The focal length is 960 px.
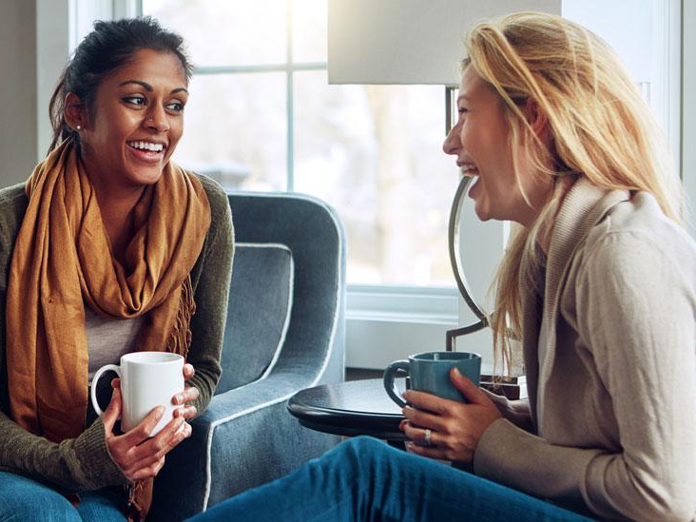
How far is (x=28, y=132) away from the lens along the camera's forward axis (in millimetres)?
2691

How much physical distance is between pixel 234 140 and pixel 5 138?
66cm

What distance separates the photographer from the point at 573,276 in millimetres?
1197

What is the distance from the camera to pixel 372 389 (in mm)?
1879

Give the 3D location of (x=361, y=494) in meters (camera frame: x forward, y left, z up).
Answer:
(1.22, -0.02, -0.29)

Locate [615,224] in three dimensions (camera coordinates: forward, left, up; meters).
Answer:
(1.16, -0.32, 0.04)

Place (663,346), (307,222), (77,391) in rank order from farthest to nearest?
(307,222) → (77,391) → (663,346)

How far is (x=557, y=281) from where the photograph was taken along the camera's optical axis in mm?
1244

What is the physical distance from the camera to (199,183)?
1.83m

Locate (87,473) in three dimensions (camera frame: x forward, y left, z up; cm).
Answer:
(146, 40, -32)

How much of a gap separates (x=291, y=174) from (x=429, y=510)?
1569mm

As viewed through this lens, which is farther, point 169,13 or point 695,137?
point 169,13

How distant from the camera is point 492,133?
133cm

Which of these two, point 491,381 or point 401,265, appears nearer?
point 491,381

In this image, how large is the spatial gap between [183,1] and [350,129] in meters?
0.61

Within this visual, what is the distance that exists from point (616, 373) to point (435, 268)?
4.95 feet

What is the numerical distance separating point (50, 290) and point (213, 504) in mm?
453

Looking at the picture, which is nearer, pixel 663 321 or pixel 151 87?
pixel 663 321

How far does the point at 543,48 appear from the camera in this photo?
1279 mm

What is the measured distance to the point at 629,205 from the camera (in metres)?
1.21

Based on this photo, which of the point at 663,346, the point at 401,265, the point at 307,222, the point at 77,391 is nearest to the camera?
the point at 663,346

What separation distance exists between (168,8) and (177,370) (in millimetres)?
1607

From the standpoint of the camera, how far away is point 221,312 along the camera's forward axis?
180 centimetres
